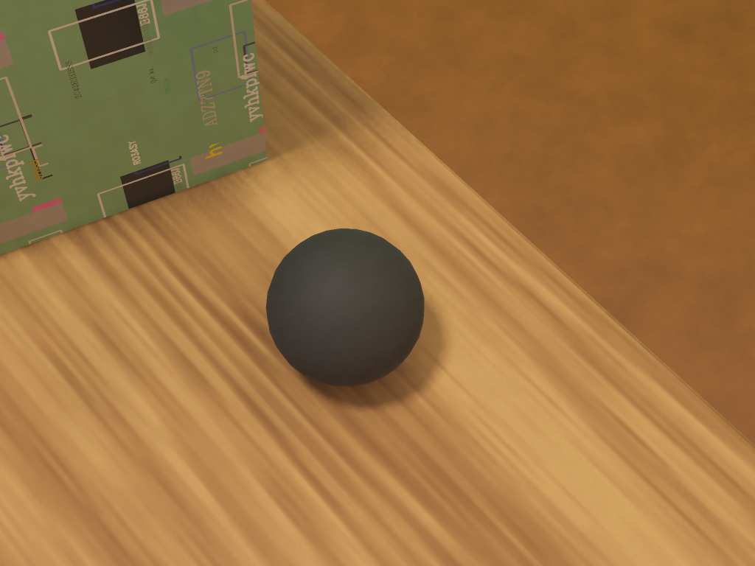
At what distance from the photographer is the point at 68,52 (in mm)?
336

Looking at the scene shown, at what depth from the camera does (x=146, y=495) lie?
1.160ft

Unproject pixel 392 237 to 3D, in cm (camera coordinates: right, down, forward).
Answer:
(0.5, -1.4, 39.8)

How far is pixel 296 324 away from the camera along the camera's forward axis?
0.34m

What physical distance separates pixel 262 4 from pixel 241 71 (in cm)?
8.4

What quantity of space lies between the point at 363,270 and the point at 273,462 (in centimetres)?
6.2

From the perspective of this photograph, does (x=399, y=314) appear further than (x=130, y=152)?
No

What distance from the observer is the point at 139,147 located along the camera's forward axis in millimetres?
379

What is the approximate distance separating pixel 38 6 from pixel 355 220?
12.3cm

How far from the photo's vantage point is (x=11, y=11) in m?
0.32

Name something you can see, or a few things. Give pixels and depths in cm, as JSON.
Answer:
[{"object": "ball", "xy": [345, 307], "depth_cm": 33.7}]

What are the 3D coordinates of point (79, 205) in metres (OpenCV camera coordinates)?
(-0.090, -0.023, 0.389)

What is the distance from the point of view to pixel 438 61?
1.59 m

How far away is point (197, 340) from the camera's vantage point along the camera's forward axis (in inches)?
14.90

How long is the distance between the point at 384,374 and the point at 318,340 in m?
0.02

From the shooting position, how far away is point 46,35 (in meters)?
0.33

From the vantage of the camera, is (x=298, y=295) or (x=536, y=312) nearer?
(x=298, y=295)

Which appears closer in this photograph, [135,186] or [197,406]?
[197,406]
